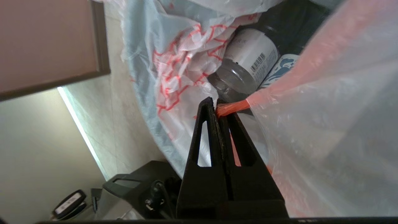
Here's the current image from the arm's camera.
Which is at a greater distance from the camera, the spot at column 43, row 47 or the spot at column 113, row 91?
spot at column 113, row 91
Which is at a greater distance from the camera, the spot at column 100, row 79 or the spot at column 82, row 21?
spot at column 100, row 79
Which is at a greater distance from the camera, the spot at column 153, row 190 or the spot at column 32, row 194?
spot at column 32, row 194
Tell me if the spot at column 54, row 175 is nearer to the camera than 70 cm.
No
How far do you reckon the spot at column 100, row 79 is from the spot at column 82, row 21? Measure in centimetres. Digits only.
24.5
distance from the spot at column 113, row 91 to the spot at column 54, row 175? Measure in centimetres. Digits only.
68.8
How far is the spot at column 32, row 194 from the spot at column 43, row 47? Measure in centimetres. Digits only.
94.3
